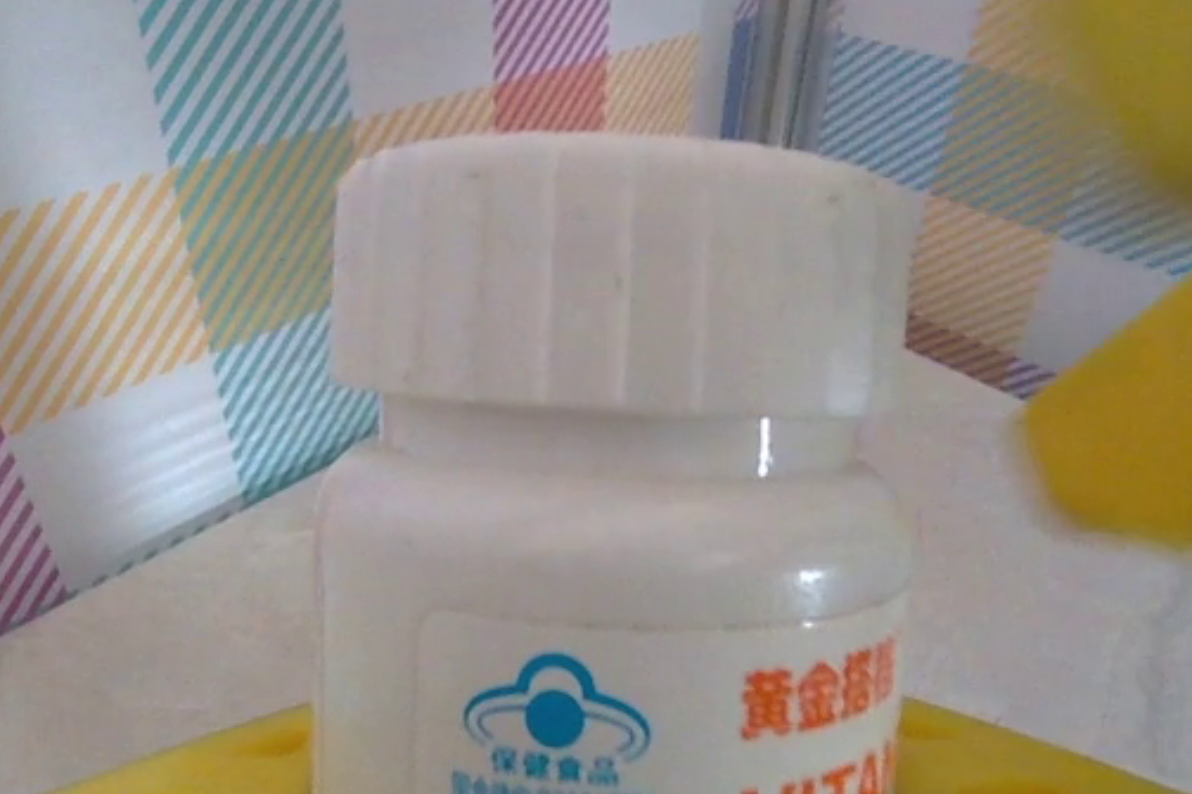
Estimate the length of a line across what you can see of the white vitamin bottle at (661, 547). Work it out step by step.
Physical size ≈ 3.7 cm
Edges: (318, 541), (910, 553)
Size in the image = √((910 − 318)² + (553 − 541)²) = 592 px
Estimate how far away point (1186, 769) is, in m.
0.356
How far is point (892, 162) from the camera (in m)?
0.637
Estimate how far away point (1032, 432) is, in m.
0.112
